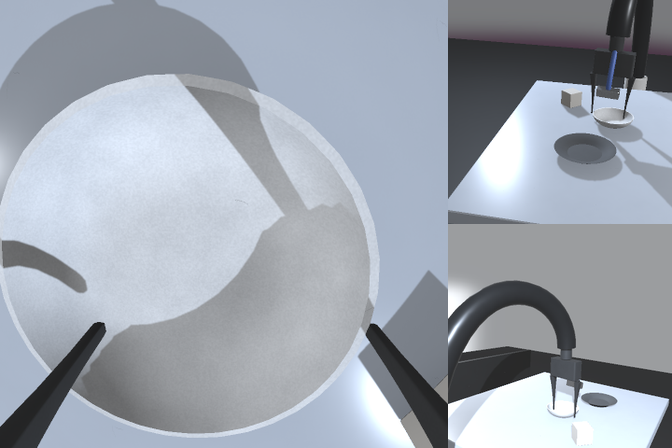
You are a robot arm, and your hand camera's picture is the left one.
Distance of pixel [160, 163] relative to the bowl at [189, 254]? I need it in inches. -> 1.3 in.
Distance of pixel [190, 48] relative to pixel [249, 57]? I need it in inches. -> 0.8 in.
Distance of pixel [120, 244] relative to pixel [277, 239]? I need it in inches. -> 2.1 in.
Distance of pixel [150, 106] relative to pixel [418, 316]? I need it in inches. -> 5.3 in.
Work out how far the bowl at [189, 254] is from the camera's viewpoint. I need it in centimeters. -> 9.7 cm.
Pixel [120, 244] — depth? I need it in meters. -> 0.097 m.
